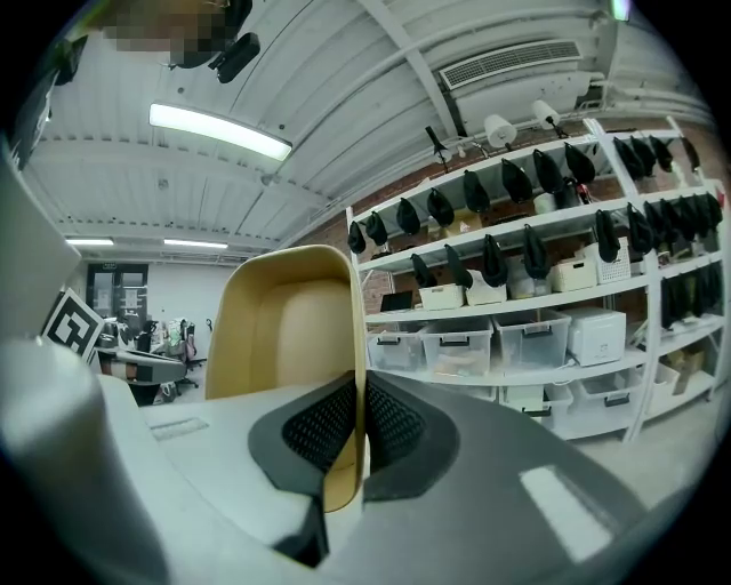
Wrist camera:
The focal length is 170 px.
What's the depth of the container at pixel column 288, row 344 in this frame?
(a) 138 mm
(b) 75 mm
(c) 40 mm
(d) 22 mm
(a) 138 mm
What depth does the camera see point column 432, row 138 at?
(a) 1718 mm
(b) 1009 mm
(b) 1009 mm
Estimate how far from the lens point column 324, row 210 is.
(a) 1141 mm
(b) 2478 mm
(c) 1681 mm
(b) 2478 mm
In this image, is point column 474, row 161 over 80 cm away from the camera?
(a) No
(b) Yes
(b) Yes
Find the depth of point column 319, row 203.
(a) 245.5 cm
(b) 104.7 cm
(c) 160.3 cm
(a) 245.5 cm
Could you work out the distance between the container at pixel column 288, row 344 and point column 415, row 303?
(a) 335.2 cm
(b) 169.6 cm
(b) 169.6 cm
